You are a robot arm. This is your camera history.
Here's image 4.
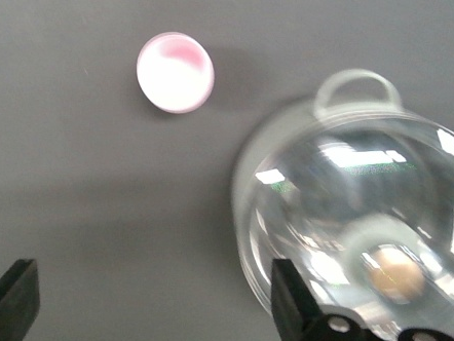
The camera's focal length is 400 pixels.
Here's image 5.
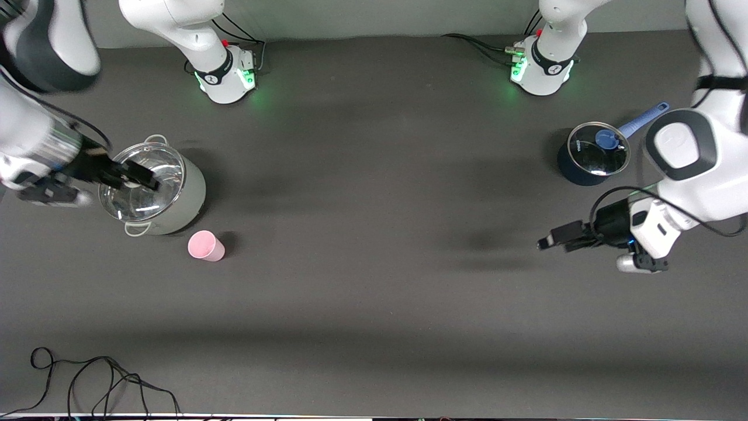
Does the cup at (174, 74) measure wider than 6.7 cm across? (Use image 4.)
yep
